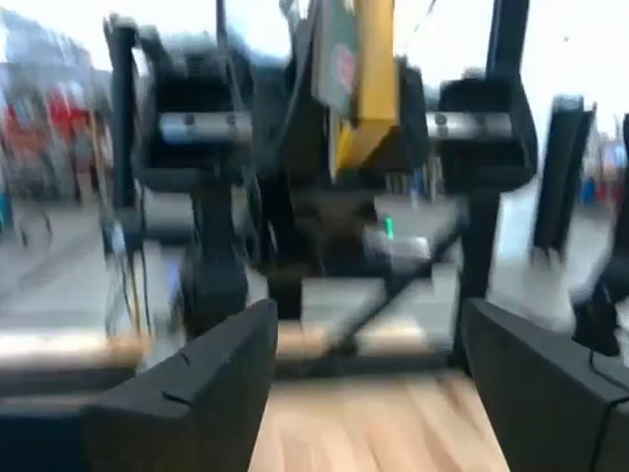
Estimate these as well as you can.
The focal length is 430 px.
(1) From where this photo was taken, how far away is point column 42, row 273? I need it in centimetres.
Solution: I'd say 342.5 cm.
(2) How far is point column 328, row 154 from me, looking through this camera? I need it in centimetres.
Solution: Close to 18.2 cm.
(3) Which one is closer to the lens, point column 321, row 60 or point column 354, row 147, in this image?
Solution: That would be point column 321, row 60.
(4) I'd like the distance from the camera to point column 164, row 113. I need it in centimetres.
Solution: 21.9 cm, roughly.
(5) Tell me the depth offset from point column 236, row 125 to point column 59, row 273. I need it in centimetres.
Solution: About 324.1 cm further away.
